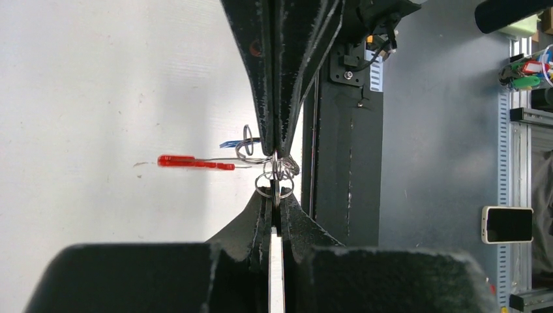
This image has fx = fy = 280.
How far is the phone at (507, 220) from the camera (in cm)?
63.2
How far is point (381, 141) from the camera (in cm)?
51.0
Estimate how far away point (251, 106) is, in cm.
42.3
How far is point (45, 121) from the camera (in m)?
0.332
